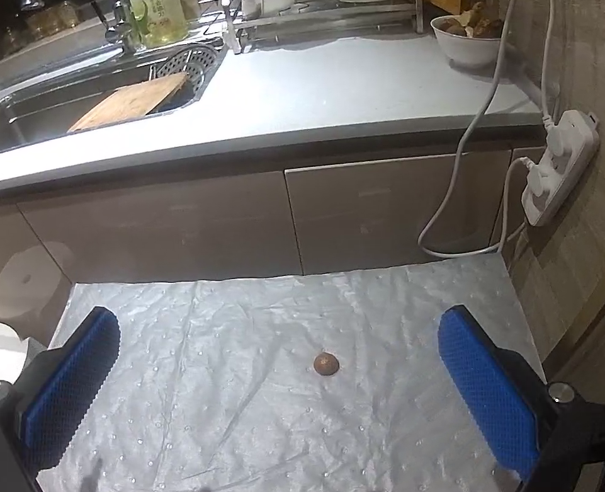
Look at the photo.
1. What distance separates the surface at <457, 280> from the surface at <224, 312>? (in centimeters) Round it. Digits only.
28
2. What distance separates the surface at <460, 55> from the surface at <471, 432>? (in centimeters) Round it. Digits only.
46
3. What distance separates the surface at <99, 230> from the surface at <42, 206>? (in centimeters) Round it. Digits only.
11
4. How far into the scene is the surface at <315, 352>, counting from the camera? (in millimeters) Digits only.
398
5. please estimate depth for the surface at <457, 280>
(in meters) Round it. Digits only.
0.43
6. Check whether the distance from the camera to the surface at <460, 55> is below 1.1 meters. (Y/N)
Y.
